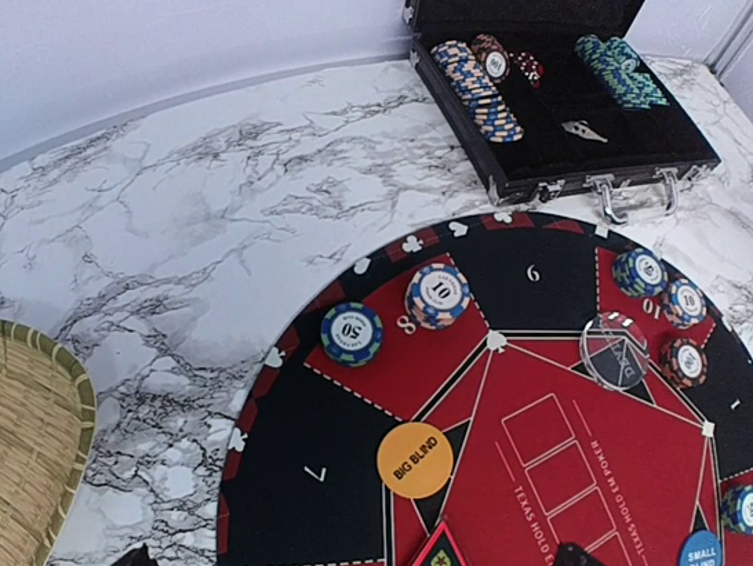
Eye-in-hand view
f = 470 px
the orange disc at (x=415, y=457) width across - 0.05 m
the orange disc at (x=415, y=457) camera range - 0.29 m
farther from camera (the blue disc at (x=701, y=562) vs the black hinged case) - the black hinged case
